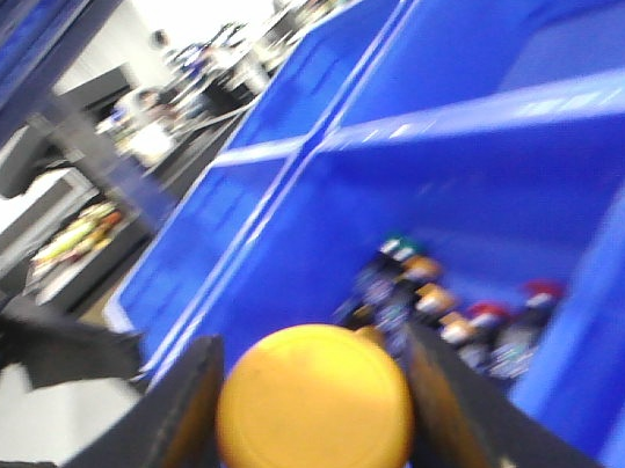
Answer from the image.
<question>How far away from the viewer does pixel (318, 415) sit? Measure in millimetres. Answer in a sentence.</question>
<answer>The camera is 111 millimeters from pixel (318, 415).</answer>
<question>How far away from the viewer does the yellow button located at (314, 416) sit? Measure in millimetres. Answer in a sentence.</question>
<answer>The camera is 111 millimeters from the yellow button located at (314, 416).</answer>
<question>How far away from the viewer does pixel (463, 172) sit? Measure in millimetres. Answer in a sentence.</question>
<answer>The camera is 477 millimeters from pixel (463, 172).</answer>
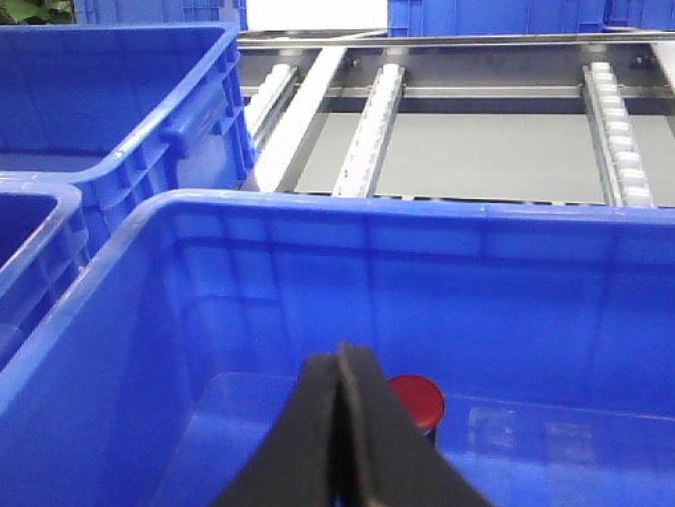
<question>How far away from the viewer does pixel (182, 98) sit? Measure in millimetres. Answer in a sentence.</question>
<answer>The camera is 550 millimeters from pixel (182, 98).</answer>
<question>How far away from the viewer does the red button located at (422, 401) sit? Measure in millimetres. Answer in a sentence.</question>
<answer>The camera is 381 millimeters from the red button located at (422, 401).</answer>
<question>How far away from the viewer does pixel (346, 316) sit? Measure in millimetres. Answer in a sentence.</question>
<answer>The camera is 445 millimeters from pixel (346, 316).</answer>
